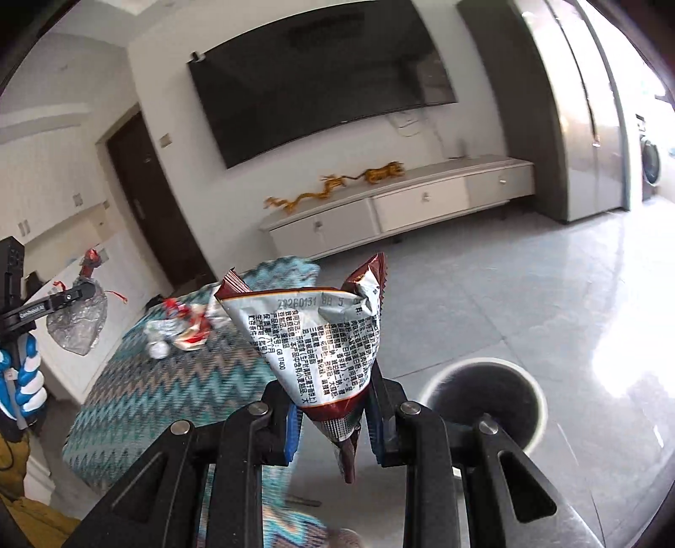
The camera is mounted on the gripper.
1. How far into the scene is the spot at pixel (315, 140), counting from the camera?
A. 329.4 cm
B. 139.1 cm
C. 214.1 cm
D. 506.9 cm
B
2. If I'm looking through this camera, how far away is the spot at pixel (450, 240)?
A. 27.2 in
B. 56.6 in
B
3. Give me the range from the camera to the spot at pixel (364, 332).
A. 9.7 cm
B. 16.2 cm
A
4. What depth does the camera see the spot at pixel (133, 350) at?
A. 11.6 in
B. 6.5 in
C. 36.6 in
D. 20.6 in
D
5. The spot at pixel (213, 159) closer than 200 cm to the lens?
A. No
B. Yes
B
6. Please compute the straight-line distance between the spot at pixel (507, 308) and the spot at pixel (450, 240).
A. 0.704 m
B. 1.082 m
A
